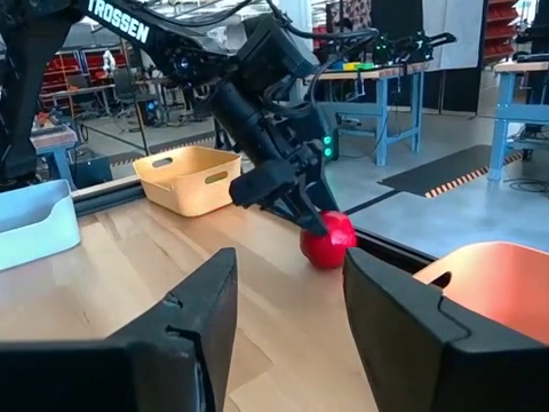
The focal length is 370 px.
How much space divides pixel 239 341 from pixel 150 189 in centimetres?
44.7

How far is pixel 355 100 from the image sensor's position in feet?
12.22

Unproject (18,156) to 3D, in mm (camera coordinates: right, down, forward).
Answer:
(-426, -83, 589)

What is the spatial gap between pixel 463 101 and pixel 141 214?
18.040 ft

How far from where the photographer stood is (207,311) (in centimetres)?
6.7

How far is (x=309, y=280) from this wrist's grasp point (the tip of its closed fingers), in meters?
0.32

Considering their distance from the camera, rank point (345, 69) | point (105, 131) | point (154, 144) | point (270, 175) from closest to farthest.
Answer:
1. point (270, 175)
2. point (345, 69)
3. point (154, 144)
4. point (105, 131)

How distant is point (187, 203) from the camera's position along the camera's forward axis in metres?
0.61

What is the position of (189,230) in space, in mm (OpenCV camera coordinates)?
(-136, 39, 582)

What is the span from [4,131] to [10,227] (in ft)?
0.54

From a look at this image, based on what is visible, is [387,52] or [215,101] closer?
[215,101]

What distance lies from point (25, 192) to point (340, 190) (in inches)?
103.98

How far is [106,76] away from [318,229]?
5.01 meters

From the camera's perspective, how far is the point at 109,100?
188.36 inches

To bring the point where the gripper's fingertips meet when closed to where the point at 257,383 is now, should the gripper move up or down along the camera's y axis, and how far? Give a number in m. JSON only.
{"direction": "down", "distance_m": 0.123}

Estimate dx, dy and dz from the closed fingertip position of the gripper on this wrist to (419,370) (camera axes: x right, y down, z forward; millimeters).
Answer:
(22, 11, -42)

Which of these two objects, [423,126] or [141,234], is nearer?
[141,234]

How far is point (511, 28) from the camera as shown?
489.6 centimetres

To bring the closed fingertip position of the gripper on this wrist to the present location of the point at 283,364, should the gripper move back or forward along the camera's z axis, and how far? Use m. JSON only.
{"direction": "forward", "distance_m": 0.200}

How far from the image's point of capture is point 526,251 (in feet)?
0.98

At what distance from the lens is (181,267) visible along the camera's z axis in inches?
18.74

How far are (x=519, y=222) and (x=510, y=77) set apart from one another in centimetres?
115.1

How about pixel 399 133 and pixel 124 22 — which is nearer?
pixel 124 22

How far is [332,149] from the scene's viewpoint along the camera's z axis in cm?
378.1

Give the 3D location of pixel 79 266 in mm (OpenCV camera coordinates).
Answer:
(-276, 85, 506)

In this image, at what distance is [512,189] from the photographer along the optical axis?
2.88 meters

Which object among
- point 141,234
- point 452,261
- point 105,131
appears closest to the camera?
point 452,261
